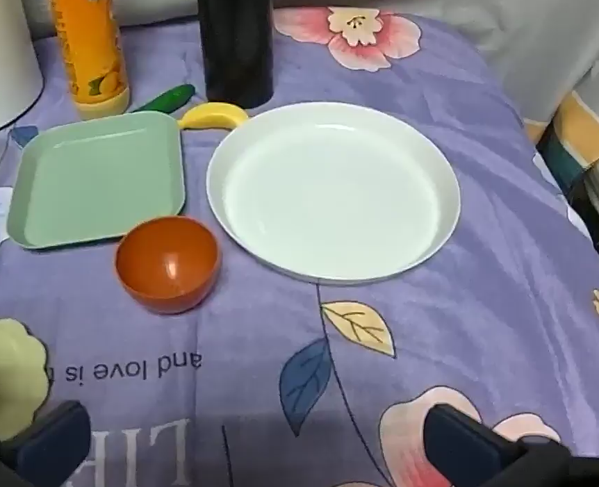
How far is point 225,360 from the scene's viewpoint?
0.975 ft

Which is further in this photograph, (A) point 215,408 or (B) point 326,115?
(B) point 326,115

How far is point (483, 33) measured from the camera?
0.594 m

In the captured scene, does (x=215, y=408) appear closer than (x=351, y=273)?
Yes

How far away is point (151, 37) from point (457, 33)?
361 mm

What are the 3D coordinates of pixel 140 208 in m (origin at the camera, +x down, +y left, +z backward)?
(-0.028, 0.118, -0.374)

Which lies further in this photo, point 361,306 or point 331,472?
point 361,306

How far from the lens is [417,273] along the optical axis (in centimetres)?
34.8

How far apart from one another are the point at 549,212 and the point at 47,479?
0.427m

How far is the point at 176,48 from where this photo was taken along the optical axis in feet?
1.753

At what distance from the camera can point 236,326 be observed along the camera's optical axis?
31.4 cm

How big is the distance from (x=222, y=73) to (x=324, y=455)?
0.334m

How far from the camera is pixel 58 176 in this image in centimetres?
39.6

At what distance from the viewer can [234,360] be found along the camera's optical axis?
0.297 meters

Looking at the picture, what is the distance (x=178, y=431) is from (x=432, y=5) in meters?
0.553

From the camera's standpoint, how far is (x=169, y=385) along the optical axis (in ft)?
0.932

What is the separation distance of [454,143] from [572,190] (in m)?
0.195

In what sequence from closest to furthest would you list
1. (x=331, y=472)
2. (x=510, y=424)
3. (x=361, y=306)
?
1. (x=331, y=472)
2. (x=510, y=424)
3. (x=361, y=306)

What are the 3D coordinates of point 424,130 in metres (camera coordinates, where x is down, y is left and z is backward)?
(-0.104, -0.115, -0.458)

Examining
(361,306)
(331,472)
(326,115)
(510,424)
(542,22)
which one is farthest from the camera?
(542,22)

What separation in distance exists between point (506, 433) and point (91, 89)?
421 mm

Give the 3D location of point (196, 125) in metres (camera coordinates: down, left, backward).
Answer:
(-0.103, 0.088, -0.435)

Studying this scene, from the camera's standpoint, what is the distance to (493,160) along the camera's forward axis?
0.441 metres
